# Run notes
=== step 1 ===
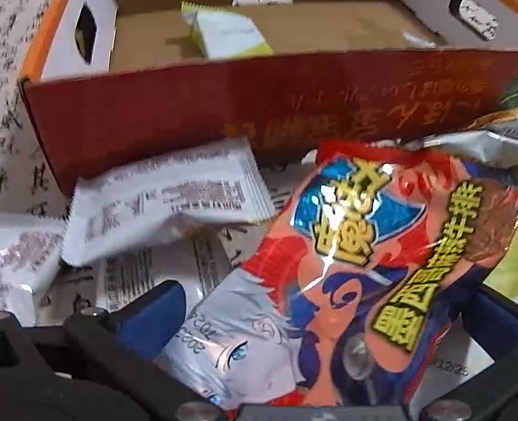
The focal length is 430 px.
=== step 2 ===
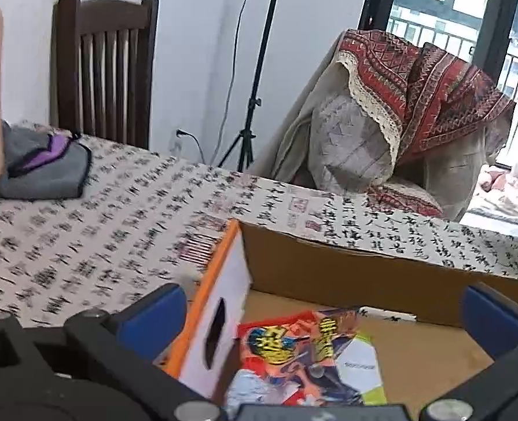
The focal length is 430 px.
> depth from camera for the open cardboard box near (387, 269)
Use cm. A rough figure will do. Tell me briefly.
Maybe 38 cm.
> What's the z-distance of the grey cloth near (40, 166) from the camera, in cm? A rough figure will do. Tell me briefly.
About 52 cm from the camera.
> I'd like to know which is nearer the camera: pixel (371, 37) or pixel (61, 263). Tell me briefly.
I'd say pixel (61, 263).
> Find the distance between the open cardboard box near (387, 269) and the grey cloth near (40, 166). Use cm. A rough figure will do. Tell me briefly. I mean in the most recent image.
Around 44 cm.
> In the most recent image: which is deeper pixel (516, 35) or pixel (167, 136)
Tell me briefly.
Pixel (516, 35) is deeper.
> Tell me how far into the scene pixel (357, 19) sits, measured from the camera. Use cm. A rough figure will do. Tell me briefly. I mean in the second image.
I'd say 168 cm.
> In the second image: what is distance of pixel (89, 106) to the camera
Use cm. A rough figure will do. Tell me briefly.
Roughly 87 cm.
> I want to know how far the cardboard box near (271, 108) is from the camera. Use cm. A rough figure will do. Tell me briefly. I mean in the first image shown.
I'd say 19 cm.
